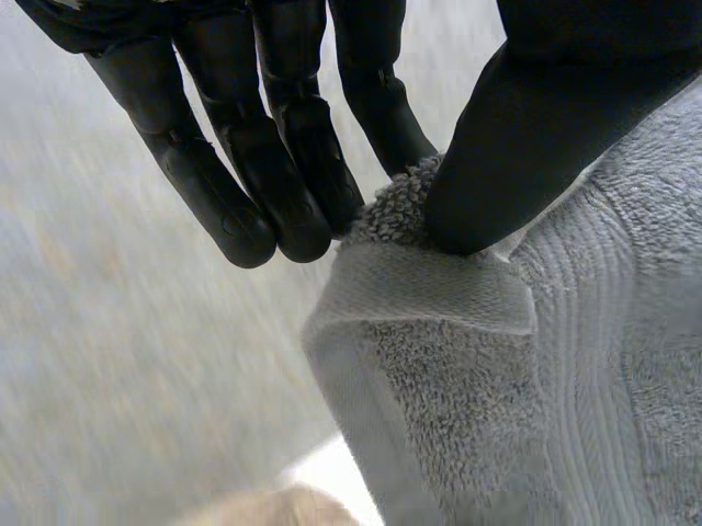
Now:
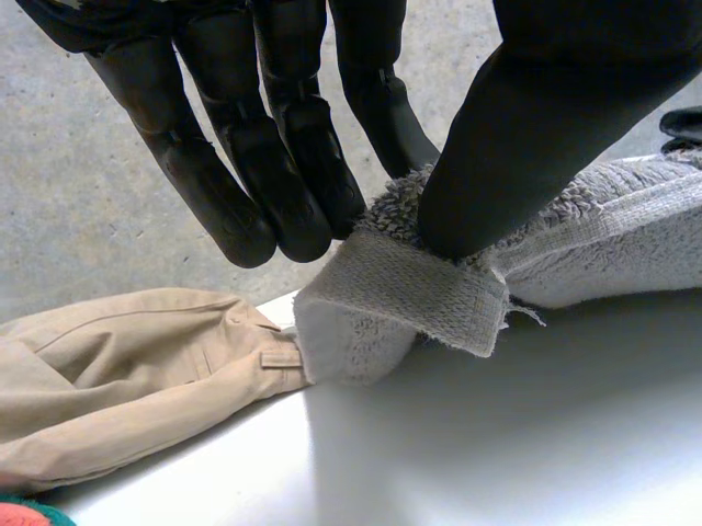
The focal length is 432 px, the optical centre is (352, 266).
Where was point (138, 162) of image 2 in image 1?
[193, 354]
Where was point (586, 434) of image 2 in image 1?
out of view
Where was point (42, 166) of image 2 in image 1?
[113, 378]
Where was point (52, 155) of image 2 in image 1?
[120, 367]
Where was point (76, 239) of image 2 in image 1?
[147, 434]
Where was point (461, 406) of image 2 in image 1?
out of view
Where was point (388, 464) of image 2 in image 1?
out of view
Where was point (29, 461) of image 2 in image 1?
out of view
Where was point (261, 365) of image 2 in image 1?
out of view
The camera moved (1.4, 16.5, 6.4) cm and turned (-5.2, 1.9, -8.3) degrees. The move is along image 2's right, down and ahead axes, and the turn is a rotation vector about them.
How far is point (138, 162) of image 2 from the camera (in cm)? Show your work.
In image 1: (193, 354)
Lens distortion: small
Corrected for the turn = (193, 354) rotated by (5.2, -1.9, 8.3) degrees = (170, 290)
Disparity in y = 290 - 162 = 128 px
Pixels from centre = 290 - 266 = 24 px
Depth = (focal length * move down - pixels from centre * move ahead) / disparity = (432 * 16.5 - 24 * 6.4) / 128 = (7128 - 153.6) / 128 = 6974.4 / 128 = 54.5 cm
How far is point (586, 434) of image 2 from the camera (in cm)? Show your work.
In image 1: out of view, so can't triangulate
Estimated depth ~ 22.5 cm
